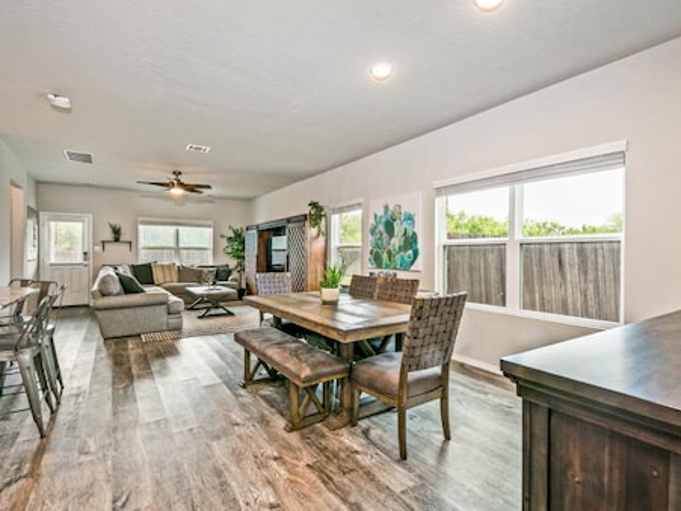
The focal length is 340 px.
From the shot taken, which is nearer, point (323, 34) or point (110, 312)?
point (323, 34)

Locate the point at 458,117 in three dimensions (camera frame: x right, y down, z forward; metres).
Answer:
(1.21, -1.45, 3.69)

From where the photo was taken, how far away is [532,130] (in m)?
3.19

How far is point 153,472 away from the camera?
1.86 metres

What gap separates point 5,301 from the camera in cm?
213

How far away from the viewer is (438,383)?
2296mm

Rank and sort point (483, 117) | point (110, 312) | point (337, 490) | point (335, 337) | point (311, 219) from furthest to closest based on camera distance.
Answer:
point (311, 219) > point (110, 312) > point (483, 117) > point (335, 337) > point (337, 490)

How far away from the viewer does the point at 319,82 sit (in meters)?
2.89

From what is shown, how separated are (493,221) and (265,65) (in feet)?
8.43

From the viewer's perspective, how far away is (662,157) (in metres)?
2.48

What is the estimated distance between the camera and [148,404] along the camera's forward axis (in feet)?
8.72

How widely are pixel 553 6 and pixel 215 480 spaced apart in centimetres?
326

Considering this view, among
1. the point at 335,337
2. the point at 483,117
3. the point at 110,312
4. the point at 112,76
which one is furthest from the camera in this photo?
the point at 110,312

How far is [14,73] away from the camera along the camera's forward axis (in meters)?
2.56

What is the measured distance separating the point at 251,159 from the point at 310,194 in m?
1.58

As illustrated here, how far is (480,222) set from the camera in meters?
3.68

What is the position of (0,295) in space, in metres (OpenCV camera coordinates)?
(-2.56, 0.30, 2.42)

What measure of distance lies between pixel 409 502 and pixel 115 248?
8.26m

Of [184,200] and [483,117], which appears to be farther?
[184,200]

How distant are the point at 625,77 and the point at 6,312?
632cm

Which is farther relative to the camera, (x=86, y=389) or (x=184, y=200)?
(x=184, y=200)

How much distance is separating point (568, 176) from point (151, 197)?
8259mm

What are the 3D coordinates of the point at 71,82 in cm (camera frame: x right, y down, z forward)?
(-225, -144, 272)
